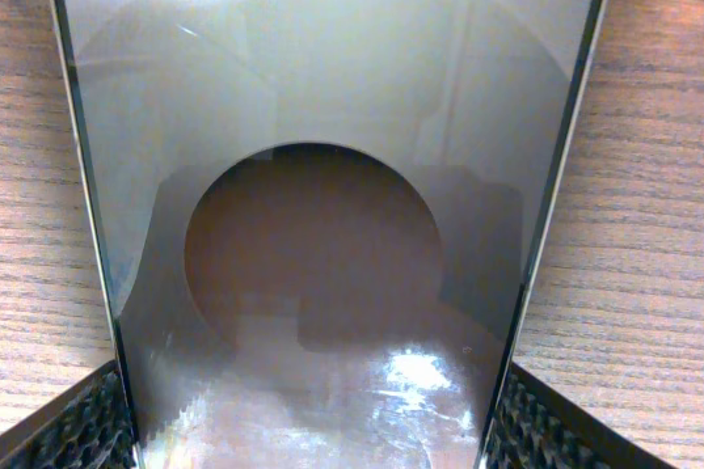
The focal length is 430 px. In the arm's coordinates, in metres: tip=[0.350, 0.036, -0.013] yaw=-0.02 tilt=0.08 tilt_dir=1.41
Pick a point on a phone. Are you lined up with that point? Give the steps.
Phone: at (324, 136)
Spot straight below the gripper: (318, 384)
Gap right in the picture ≈ 0.000 m
Gap up in the picture ≈ 0.055 m
Picture right, in the arm's axes = (cos(yaw), sin(yaw)) = (cos(-0.02), sin(-0.02)) = (1.000, -0.020)
Picture up, in the arm's axes = (-sin(yaw), cos(yaw)) = (0.020, 1.000)
Move = gap right × picture right + gap up × picture up = 0.000 × (1.000, -0.020) + 0.055 × (0.020, 1.000) = (0.001, 0.055) m
Goal = tip + move = (0.350, 0.036) + (0.001, 0.055) = (0.351, 0.091) m
Length of the move = √(0.001² + 0.055²) = 0.055 m
Lined up (within 0.02 m)? 0.055 ≥ 0.02, so no
